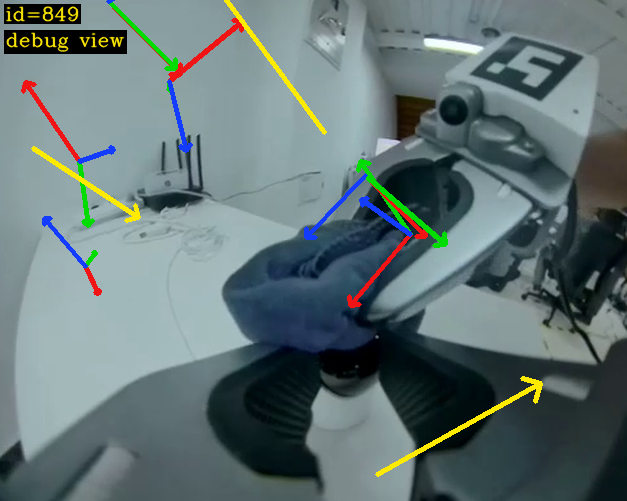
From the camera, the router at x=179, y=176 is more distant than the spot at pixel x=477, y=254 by 48.2 cm.
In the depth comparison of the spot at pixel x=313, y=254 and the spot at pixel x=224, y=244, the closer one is the spot at pixel x=313, y=254.
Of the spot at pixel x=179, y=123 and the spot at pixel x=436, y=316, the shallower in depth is the spot at pixel x=436, y=316.
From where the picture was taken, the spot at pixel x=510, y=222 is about 6.9 cm away.
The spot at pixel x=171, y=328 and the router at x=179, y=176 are 54.2 cm apart.
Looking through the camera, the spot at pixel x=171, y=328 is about 21.8 cm away.
